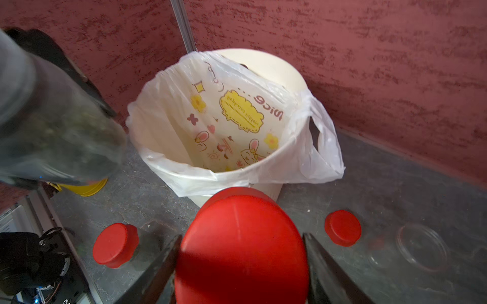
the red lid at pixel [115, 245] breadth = 7.3 centimetres
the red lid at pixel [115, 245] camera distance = 31.0 centimetres
